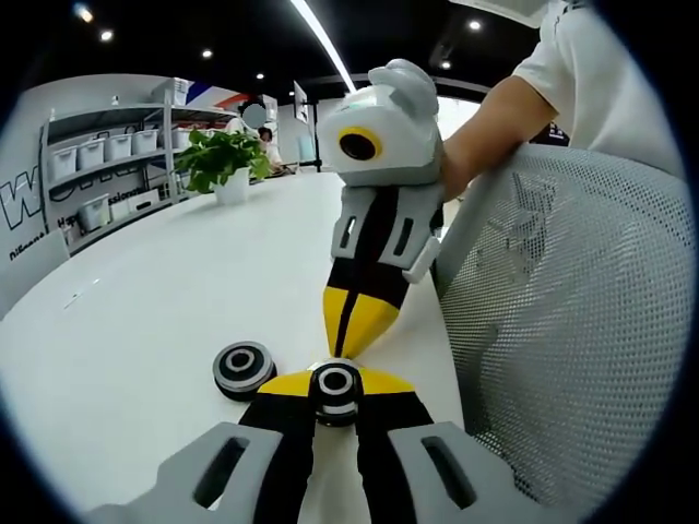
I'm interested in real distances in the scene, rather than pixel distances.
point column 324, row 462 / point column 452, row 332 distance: 0.168 metres
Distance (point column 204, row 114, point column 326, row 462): 3.477 metres
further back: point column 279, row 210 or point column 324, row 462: point column 279, row 210
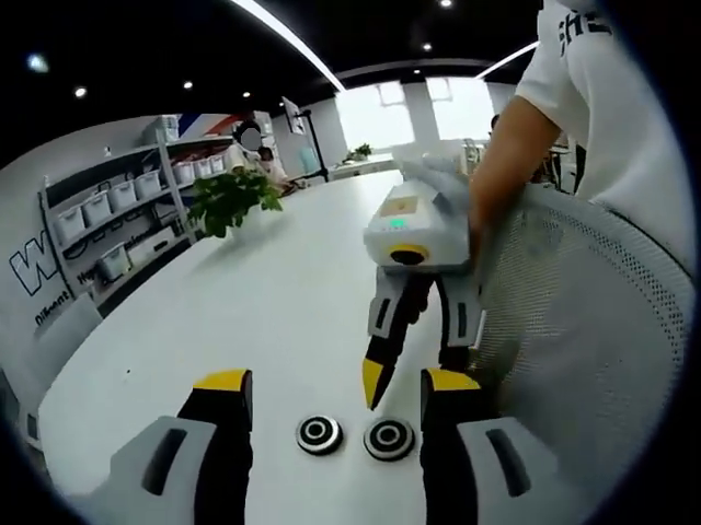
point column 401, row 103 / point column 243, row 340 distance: 5.750 metres
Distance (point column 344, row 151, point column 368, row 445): 5.645 metres
